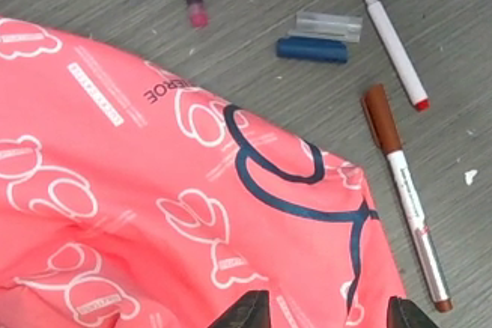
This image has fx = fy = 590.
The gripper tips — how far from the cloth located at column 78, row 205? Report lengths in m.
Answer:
0.180 m
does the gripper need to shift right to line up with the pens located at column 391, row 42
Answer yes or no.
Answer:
Yes
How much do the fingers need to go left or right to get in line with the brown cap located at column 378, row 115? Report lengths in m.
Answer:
Right 0.027 m
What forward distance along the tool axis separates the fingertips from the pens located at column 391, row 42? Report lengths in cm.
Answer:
23.5 cm
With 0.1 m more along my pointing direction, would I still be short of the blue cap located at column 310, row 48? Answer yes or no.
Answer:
Yes
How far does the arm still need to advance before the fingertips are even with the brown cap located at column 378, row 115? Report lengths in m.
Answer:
0.197 m
